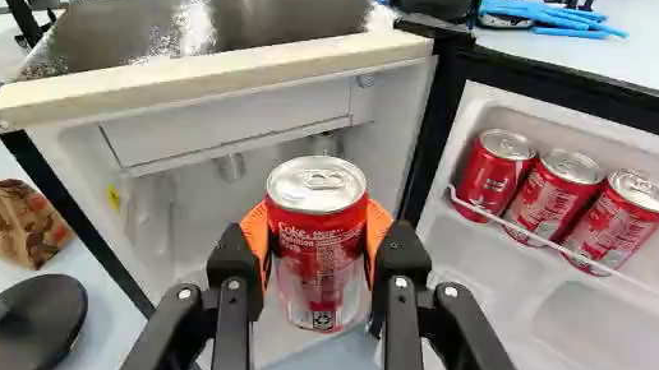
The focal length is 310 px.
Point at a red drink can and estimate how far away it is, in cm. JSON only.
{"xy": [316, 193], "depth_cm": 16.7}
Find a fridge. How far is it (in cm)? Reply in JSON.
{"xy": [611, 352], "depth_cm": 34.6}
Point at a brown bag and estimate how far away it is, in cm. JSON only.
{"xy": [12, 218], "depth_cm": 91.1}
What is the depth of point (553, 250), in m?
0.33
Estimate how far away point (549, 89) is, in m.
0.30
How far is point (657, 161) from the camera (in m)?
0.27
